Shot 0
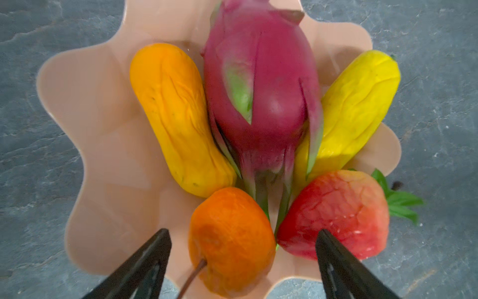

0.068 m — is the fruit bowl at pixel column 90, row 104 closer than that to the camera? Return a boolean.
false
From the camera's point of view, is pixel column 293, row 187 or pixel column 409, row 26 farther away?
pixel column 409, row 26
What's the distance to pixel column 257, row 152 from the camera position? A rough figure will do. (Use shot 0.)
0.13 m
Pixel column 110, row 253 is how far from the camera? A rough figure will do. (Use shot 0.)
0.10 m
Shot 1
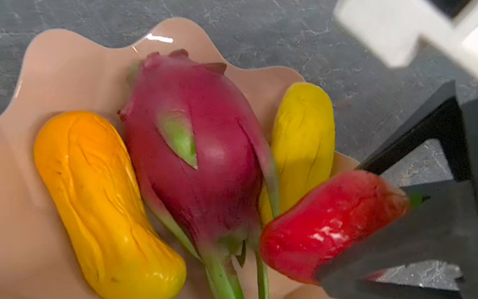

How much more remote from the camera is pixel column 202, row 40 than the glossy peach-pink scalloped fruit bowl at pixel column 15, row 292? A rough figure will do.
0.11 m
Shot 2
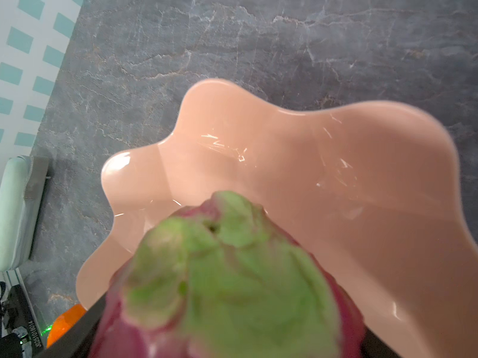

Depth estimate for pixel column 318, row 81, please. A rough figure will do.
0.16 m
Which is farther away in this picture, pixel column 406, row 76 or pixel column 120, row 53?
pixel column 120, row 53
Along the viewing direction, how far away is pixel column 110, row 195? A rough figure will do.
0.16 m
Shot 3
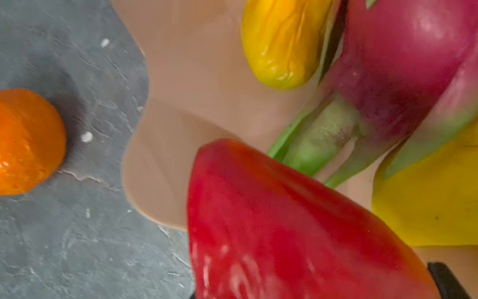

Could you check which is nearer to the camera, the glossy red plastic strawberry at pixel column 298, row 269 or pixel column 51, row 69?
the glossy red plastic strawberry at pixel column 298, row 269
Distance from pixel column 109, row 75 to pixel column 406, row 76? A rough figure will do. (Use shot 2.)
0.32 m
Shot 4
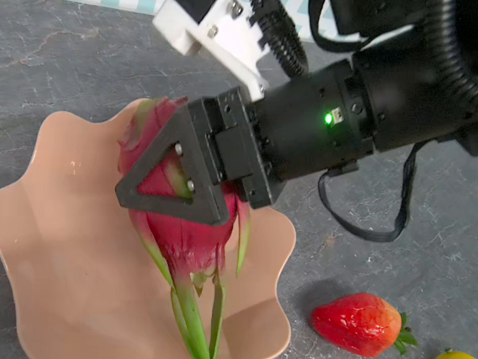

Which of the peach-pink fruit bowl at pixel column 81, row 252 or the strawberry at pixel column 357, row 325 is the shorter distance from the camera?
the peach-pink fruit bowl
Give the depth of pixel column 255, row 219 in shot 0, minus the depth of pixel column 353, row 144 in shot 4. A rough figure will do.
-0.10 m
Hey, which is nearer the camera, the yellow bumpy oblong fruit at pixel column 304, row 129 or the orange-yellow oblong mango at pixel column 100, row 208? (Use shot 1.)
the orange-yellow oblong mango
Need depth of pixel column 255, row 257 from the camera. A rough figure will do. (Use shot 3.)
0.07 m
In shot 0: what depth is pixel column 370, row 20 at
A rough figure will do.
0.24 m
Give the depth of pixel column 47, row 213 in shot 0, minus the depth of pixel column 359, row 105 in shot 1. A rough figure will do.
-0.28 m
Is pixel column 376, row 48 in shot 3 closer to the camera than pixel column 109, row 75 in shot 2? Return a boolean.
true
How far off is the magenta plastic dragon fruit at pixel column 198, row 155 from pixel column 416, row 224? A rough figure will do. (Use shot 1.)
0.13 m
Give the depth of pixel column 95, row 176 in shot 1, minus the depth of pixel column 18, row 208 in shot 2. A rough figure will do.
-0.06 m
